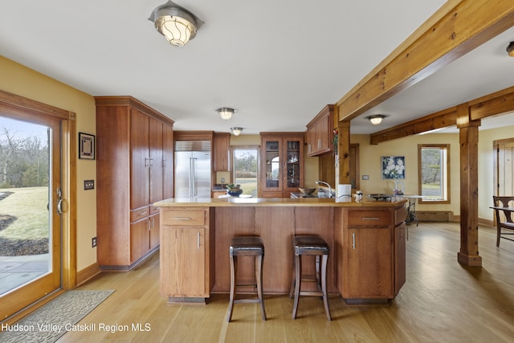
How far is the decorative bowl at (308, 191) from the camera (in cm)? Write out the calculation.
Endpoints: (298, 189), (316, 189)
True size ≈ 35.8 cm
Size in the image = 316 - 298 = 18 px
Focal length ≈ 230 px
Distance = focal length · true size / size in the image = 230 · 35.8 / 18 = 457.4 cm
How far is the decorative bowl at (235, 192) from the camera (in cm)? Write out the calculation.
Endpoints: (226, 192), (242, 192)
True size ≈ 21.4 cm
Size in the image = 242 - 226 = 16 px
Distance = focal length · true size / size in the image = 230 · 21.4 / 16 = 307.6 cm
